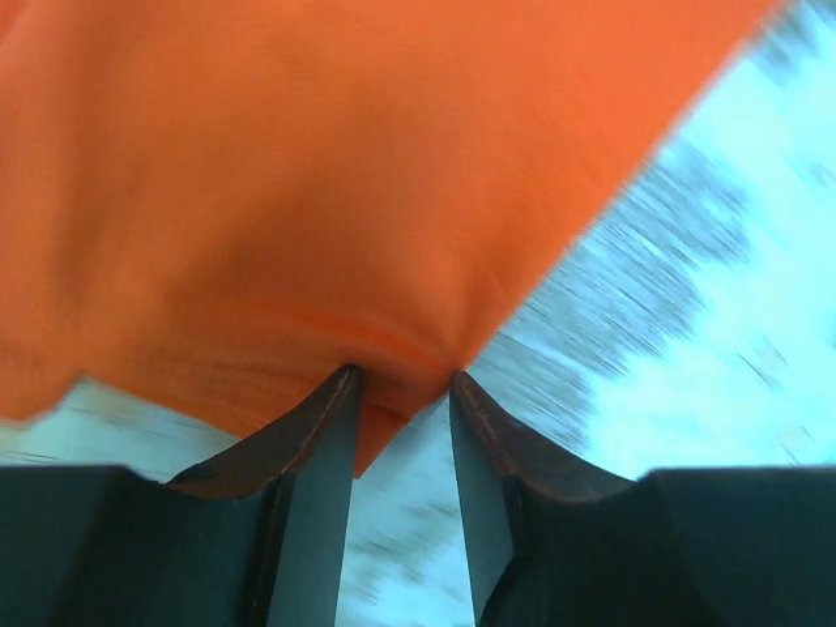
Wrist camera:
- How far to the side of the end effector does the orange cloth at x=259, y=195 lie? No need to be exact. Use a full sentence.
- Lining my fingers up with the orange cloth takes a sideways move of 36 mm to the left.
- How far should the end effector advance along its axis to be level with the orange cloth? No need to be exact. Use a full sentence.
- The forward distance from the fingertips along the gripper's pointing direction to the orange cloth is 24 mm.
